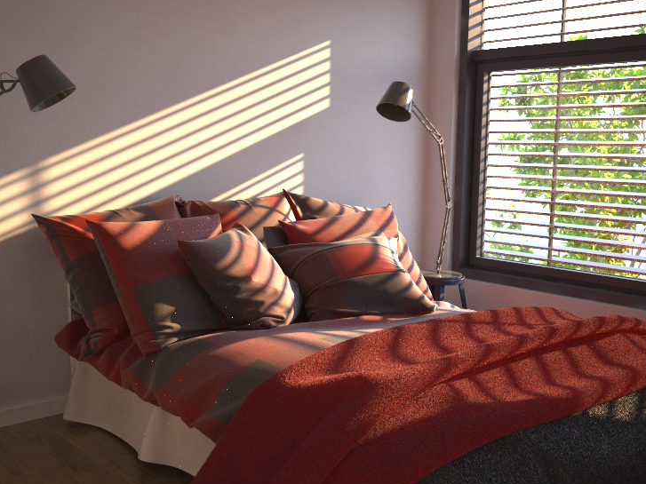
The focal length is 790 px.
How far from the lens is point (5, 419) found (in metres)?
3.53

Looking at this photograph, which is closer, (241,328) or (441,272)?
(241,328)

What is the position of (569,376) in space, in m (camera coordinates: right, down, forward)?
(0.85, 0.46, 2.72)

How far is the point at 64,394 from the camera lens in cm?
372

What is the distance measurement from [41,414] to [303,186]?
1.90 meters

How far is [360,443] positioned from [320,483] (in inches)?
7.0

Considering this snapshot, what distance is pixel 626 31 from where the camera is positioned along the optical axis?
436cm

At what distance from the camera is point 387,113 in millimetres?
4328

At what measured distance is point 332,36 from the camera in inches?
181

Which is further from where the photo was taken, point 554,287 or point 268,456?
point 554,287

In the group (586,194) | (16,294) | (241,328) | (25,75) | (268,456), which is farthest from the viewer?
(586,194)

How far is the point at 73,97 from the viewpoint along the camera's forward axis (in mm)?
3608

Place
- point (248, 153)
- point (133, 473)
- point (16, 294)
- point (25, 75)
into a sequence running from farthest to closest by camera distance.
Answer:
point (248, 153), point (16, 294), point (133, 473), point (25, 75)

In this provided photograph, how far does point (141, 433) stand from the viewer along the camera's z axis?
3.21 m

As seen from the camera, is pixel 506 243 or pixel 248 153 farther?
pixel 506 243

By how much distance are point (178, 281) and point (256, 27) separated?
5.44ft

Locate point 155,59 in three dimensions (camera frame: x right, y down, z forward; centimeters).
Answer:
(-82, -90, 386)

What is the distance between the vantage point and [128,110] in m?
3.80

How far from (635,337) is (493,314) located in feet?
1.87

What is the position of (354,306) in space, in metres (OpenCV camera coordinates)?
(0.14, 0.29, 3.48)

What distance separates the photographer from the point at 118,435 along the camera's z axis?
11.1 ft

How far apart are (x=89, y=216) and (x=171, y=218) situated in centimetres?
39

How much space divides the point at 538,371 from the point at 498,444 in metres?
0.51
